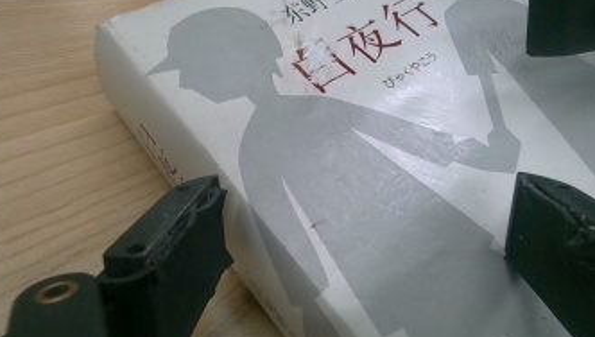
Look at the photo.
The 3D distance between pixel (470, 60) and the cover at (348, 140) comes to 6.3 cm.
From the lens, pixel (389, 110) is about 11.8 cm away.
For the cover at (348, 140) versus pixel (115, 47), closer to the camera is the cover at (348, 140).
The camera is separated from pixel (531, 131) by 11.8 cm.
The camera is separated from pixel (533, 67) by 13.8 cm.
